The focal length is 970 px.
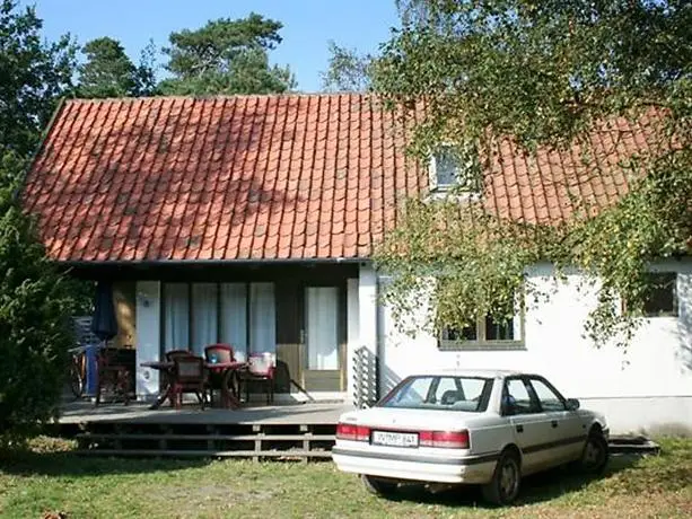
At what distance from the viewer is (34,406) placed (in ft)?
41.9

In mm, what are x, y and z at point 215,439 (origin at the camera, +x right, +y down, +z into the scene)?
(-1980, 2722, 14648)

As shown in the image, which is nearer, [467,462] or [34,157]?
[467,462]

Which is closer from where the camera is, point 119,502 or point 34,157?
point 119,502

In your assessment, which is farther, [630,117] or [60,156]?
[60,156]

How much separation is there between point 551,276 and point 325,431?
445 cm

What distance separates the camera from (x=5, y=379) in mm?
12492

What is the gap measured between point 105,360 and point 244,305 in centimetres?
273

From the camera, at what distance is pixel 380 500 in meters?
11.3

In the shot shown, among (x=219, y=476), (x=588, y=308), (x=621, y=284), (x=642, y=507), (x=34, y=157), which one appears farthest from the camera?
(x=34, y=157)

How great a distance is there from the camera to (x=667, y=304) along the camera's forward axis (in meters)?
16.6

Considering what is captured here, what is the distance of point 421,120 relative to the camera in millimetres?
11539

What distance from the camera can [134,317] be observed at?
1839cm

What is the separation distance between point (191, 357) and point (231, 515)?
19.9ft

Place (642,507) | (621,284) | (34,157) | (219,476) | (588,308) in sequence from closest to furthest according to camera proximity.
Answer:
1. (621,284)
2. (642,507)
3. (219,476)
4. (588,308)
5. (34,157)

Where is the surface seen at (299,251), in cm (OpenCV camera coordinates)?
(-79, -14, 1658)

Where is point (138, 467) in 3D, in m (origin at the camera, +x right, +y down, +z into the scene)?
(-2.93, 2.94, 13.66)

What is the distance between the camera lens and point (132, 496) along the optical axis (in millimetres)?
11453

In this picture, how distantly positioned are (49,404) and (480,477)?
595 cm

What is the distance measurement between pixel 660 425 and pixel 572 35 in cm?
858

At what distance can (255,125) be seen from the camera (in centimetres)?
2055

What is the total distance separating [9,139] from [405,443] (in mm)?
25704

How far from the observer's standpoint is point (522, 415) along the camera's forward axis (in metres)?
11.5
